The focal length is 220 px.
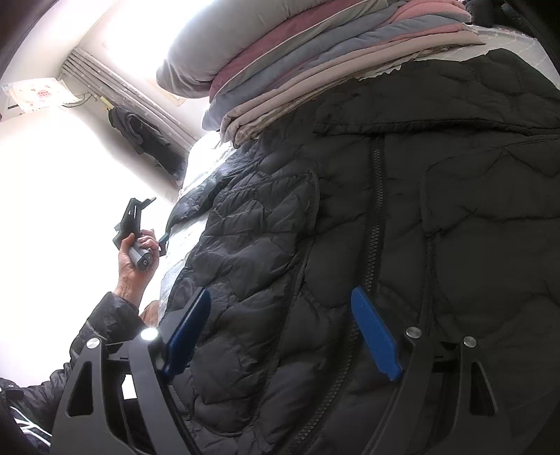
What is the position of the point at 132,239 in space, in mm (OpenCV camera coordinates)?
(-313, 0, 375)

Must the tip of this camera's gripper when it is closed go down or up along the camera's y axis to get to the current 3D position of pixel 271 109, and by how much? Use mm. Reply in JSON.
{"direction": "up", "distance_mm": 334}

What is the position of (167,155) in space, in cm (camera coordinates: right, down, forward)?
(-129.0, -94.7, 206.7)

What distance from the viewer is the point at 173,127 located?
2070 mm

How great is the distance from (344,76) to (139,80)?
251.6 centimetres

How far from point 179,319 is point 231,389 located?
127 millimetres

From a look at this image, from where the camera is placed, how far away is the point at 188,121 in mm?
2260

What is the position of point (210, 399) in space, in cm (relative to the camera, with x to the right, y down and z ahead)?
(-7.2, 16.2, 16.8)

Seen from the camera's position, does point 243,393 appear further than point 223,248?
No

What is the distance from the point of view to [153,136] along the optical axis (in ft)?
6.114

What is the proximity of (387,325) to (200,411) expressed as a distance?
220 millimetres

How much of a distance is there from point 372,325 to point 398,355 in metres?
0.025

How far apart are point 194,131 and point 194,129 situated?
0.094 ft

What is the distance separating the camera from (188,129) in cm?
232.2

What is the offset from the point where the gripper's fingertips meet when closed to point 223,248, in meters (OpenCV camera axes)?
(-0.080, -0.025, 0.153)

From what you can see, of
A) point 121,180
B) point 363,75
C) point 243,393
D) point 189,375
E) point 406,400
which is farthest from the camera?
point 121,180

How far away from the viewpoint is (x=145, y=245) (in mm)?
378

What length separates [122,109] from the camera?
154.1 centimetres

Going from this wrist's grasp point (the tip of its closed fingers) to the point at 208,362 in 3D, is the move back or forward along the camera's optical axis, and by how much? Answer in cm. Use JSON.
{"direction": "forward", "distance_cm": 6.7}

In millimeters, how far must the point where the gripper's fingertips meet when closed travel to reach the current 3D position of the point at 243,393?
106

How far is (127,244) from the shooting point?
14.37 inches

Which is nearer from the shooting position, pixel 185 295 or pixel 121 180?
pixel 185 295

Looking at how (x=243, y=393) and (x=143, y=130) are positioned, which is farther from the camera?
(x=143, y=130)

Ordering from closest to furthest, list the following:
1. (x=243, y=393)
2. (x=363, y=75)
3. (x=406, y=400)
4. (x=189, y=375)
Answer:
(x=406, y=400) < (x=243, y=393) < (x=189, y=375) < (x=363, y=75)

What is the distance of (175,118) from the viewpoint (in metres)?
2.147

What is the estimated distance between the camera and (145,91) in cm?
164.4

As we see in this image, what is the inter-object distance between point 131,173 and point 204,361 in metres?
2.300
